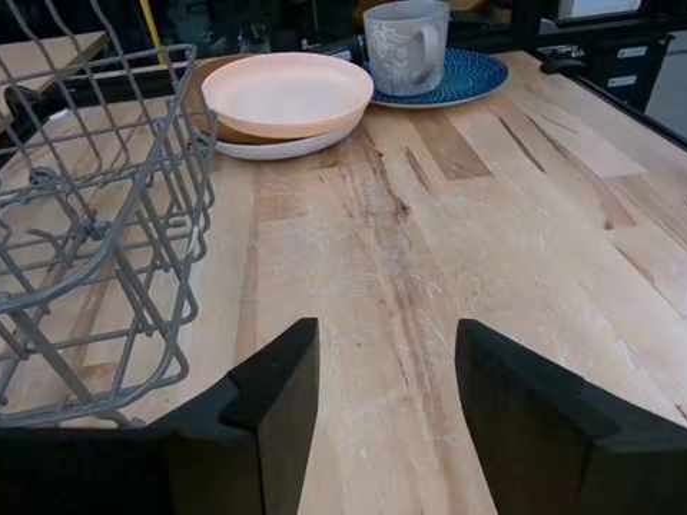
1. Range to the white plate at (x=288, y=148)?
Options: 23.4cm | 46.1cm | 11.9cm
46.1cm
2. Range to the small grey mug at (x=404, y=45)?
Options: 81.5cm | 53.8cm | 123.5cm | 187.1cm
53.8cm
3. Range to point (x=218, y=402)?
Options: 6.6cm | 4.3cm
6.6cm
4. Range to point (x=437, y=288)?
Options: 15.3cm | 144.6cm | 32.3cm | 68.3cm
32.3cm
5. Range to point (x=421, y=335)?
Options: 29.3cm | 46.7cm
29.3cm
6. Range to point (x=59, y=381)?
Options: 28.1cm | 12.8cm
28.1cm
